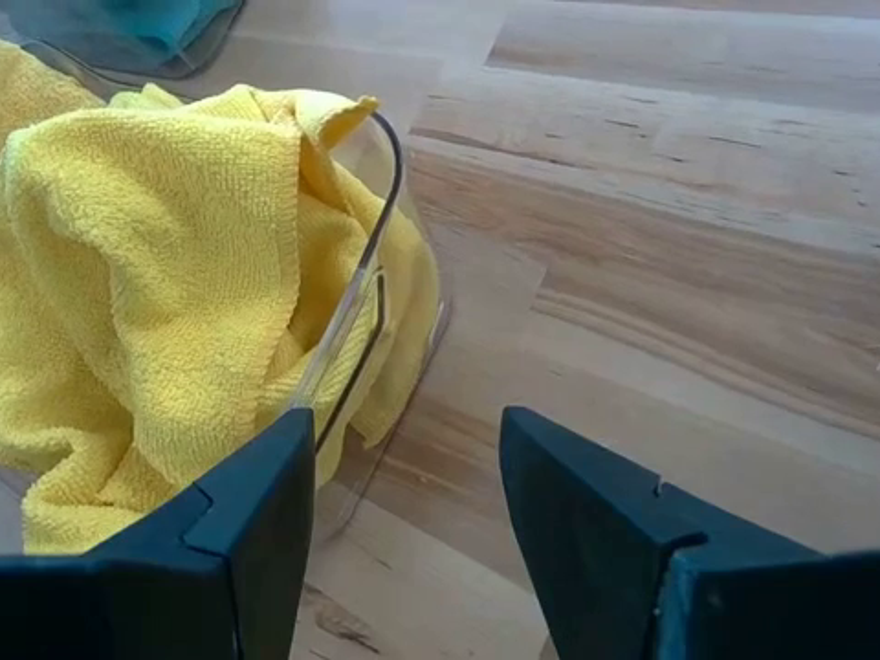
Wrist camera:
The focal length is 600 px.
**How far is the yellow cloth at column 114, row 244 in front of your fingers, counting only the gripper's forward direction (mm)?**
74 millimeters

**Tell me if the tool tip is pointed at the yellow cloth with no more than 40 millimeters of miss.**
no

